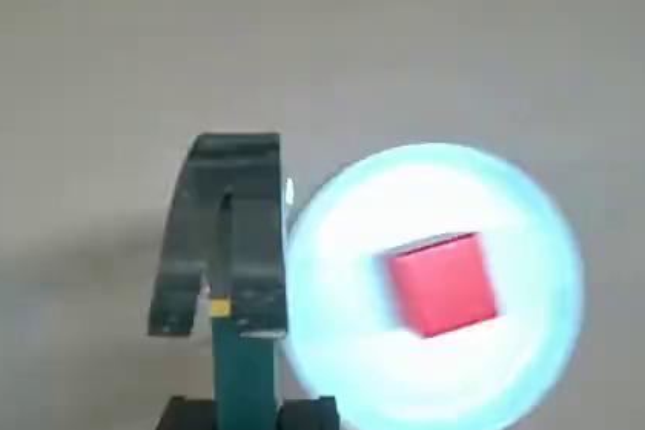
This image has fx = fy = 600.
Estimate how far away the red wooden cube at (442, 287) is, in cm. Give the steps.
Real size ≈ 5.0 cm
Endpoints: (430, 242), (454, 331)
Size in the image = √((454 - 430)² + (331 - 242)²) = 92 px
Depth = focal length × real size / size in the image = 600 × 5.0 / 92 = 32.6 cm
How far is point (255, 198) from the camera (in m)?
0.12
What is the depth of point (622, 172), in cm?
38.5
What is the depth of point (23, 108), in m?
0.36
